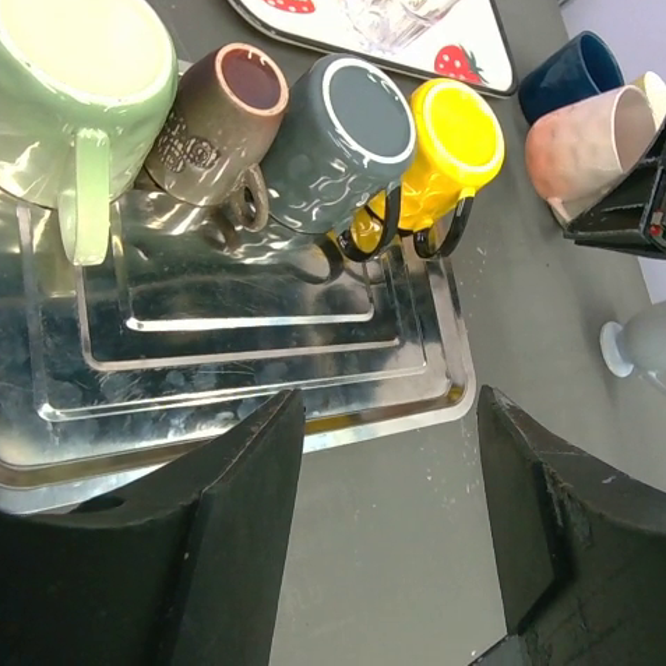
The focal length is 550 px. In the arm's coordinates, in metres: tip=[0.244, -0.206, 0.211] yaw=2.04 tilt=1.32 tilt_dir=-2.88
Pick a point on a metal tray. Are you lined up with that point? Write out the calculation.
Metal tray: at (78, 376)
Going straight down, the gripper lands at: (165, 471)
Error right in the picture ≈ -0.051 m
Error up in the picture ≈ 0.043 m
Picture right, in the arm's axes = (cos(yaw), sin(yaw)) = (cos(2.04), sin(2.04)) = (-0.452, 0.892)
Picture up, in the arm's axes = (-sin(yaw), cos(yaw)) = (-0.892, -0.452)
Move = error right × picture right + error up × picture up = -0.051 × (-0.452, 0.892) + 0.043 × (-0.892, -0.452) = (-0.015, -0.065) m
Goal = tip + move = (0.244, -0.206) + (-0.015, -0.065) = (0.229, -0.271) m
Distance to move = √((-0.015)² + (-0.065)²) = 0.067 m
Lined up (within 0.02 m)? 0.067 ≥ 0.02, so no
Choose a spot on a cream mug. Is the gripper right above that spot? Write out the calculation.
Cream mug: at (581, 145)
Going straight down, the gripper lands at: (165, 471)
Error right in the picture ≈ 0.274 m
Error up in the picture ≈ 0.287 m
Picture right, in the arm's axes = (cos(yaw), sin(yaw)) = (cos(2.04), sin(2.04)) = (-0.452, 0.892)
Picture up, in the arm's axes = (-sin(yaw), cos(yaw)) = (-0.892, -0.452)
Move = error right × picture right + error up × picture up = 0.274 × (-0.452, 0.892) + 0.287 × (-0.892, -0.452) = (-0.380, 0.115) m
Goal = tip + move = (0.244, -0.206) + (-0.380, 0.115) = (-0.136, -0.091) m
Distance to move = √((-0.380)² + 0.115²) = 0.397 m
Lined up (within 0.02 m)? 0.397 ≥ 0.02, so no
